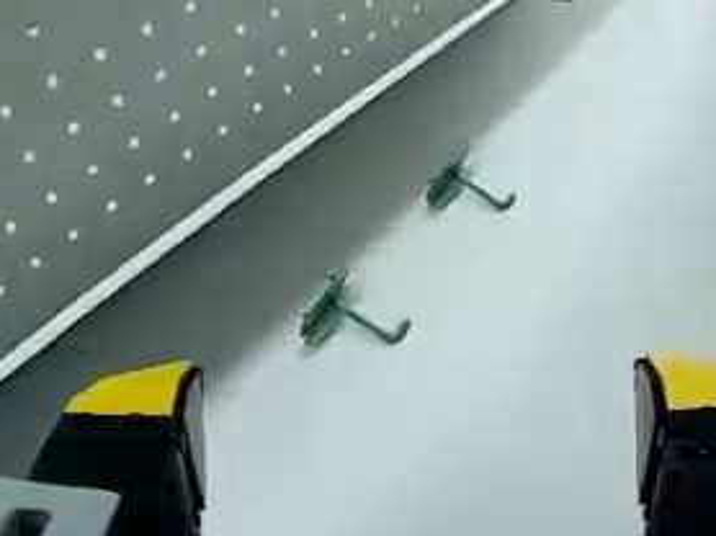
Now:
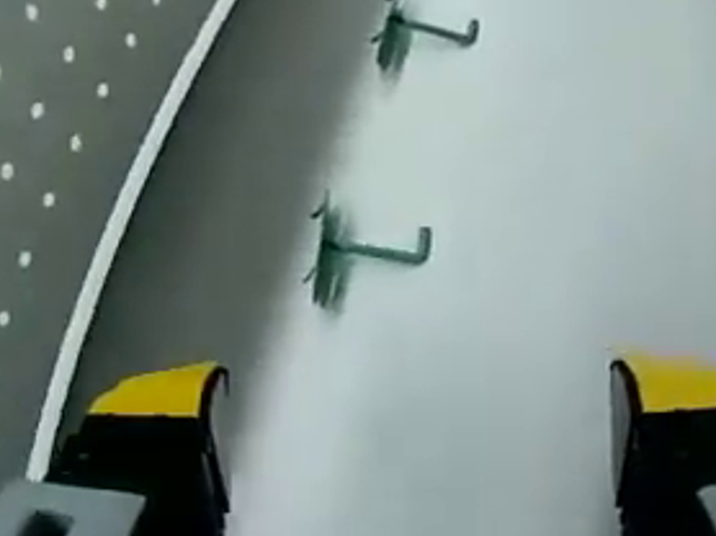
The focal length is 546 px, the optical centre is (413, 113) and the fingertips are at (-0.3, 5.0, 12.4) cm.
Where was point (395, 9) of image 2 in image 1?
[456, 165]
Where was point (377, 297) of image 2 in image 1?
[350, 356]
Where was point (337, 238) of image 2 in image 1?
[340, 301]
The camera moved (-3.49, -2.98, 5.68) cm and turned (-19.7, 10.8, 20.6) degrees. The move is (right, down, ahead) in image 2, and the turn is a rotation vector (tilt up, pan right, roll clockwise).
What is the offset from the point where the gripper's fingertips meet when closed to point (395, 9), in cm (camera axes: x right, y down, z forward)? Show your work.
Same point in image 1: (456, 165)
Lens distortion: small
Corrected for the turn = (456, 165) rotated by (19.7, -10.8, -20.6) degrees = (335, -23)
Shift in x = 335 - 395 = -60 px
Pixels from centre = 335 - 413 = -78 px
Depth = (focal length * move right - pixels from centre * move ahead) / shift = (546 * (-3.49) - (-78) * 5.68) / (-60) = (-1905.54 - (-443.04)) / (-60) = -1462.5 / (-60) = 24.4 cm
Right of the camera = (x - centre x) * depth / focal length = (395 - 413) * 24.4 / 546 = -0.8 cm
Down from the camera = (y - centre y) * depth / focal length = (9 - 113) * 24.4 / 546 = -4.6 cm
From the fingertips = (right, down, depth) - fingertips = (-0.8, -4.6, 24.4) - (-0.3, 5.0, 12.4) = (-0.5, -9.6, 12.0) cm
If I closed now, would that point be between the fingertips? no
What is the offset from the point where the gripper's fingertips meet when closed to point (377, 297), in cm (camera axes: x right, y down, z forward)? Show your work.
Same point in image 1: (350, 356)
Lens distortion: too large to triangulate
Depth by eye ~ 19.9 cm
Right of the camera ~ -1.4 cm
Down from the camera ~ 7.0 cm
From the fingertips = (right, down, depth) - fingertips = (-1.4, 7.0, 19.9) - (-0.3, 5.0, 12.4) = (-1.1, 2.0, 7.5) cm
If I closed now, would that point be between the fingertips? no
